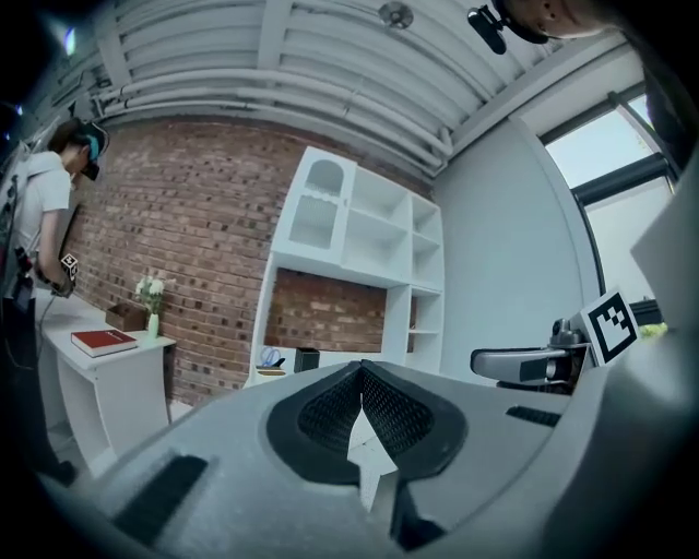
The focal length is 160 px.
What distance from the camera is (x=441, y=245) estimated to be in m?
1.037

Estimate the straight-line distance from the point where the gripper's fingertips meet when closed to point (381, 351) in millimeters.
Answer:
964

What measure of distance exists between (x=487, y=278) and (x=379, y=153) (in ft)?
4.817

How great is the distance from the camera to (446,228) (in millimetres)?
1406

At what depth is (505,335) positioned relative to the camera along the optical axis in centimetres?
79.5

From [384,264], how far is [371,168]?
0.929 metres

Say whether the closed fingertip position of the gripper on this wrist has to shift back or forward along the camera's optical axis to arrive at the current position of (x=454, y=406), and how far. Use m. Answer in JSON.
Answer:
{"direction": "back", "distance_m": 0.060}

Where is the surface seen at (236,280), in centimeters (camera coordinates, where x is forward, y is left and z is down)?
(80.4, 65.4, 0.5)

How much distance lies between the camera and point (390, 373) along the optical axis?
0.092 meters

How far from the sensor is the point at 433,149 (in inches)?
53.64

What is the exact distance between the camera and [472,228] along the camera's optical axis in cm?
114.8

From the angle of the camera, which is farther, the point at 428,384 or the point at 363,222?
the point at 363,222

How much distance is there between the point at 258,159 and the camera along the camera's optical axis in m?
0.941

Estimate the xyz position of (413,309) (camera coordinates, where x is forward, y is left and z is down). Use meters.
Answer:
(1.178, -0.438, 0.226)

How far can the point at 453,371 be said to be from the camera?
105.5 centimetres

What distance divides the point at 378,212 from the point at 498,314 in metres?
1.096

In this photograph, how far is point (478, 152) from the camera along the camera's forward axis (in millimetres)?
1083

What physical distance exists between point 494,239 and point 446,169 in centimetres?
102.8

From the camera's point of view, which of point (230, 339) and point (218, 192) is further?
point (218, 192)

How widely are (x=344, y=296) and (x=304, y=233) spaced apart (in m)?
0.478

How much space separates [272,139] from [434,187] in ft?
5.468

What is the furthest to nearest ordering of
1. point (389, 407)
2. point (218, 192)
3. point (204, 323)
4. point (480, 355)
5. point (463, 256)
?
point (463, 256), point (218, 192), point (204, 323), point (480, 355), point (389, 407)

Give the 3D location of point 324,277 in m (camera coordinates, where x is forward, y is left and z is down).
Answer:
(0.996, 0.180, -0.008)

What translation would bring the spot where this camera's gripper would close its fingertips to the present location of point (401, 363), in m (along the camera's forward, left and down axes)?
(0.678, -0.235, 0.383)

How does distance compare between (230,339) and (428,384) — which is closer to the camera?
(428,384)

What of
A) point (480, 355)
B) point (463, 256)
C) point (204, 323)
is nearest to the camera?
point (480, 355)

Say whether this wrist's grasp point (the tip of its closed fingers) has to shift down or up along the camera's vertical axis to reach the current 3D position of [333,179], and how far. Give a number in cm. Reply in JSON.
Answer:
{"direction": "up", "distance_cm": 58.1}
